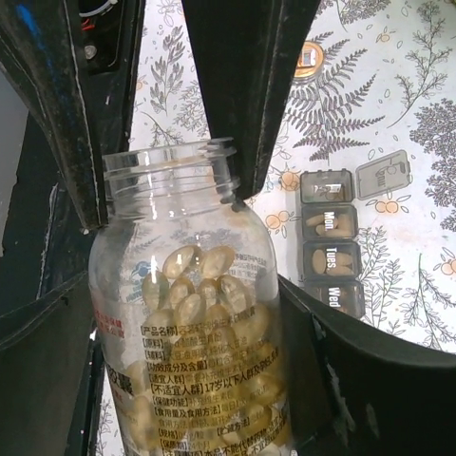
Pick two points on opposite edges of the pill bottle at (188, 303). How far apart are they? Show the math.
True span ≈ 5.0 cm
Edges: (94, 313), (278, 294)
Apparent span = sqrt((278 - 94)^2 + (313 - 294)^2) = 185 px
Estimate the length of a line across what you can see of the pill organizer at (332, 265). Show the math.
True span ≈ 3.7 cm
Edges: (303, 246), (355, 243)
Apparent span = sqrt((355 - 303)^2 + (246 - 243)^2) = 52 px
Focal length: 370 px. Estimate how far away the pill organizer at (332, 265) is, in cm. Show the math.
Distance from the camera = focal length * true span / apparent span = 370 * 3.7 / 52 = 26.3 cm
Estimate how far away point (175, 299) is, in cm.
8.8
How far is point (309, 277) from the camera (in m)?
0.275
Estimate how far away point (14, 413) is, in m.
0.080
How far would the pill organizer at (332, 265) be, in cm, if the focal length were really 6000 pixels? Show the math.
Distance from the camera = focal length * true span / apparent span = 6000 * 3.7 / 52 = 426.9 cm
